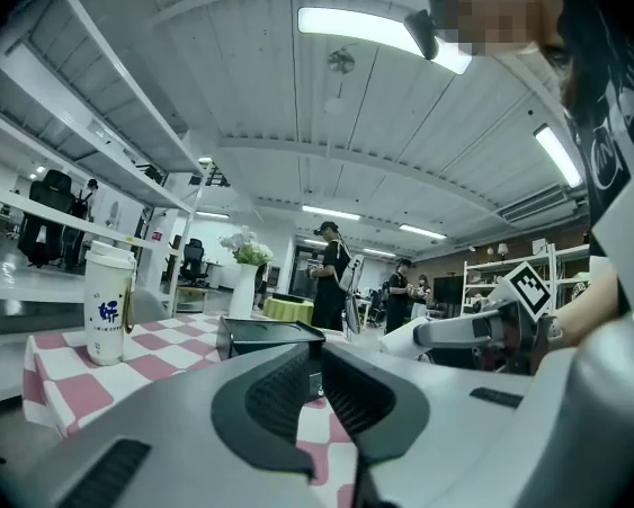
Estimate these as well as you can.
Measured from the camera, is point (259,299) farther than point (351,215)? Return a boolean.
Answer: True
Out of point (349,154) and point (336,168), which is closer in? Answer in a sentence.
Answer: In the comparison between point (349,154) and point (336,168), the closer to the camera is point (349,154).
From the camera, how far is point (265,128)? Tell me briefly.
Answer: Point (265,128) lies at roughly 204 centimeters from the camera.
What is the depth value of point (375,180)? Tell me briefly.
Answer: The z-distance from the camera to point (375,180) is 279 centimeters.
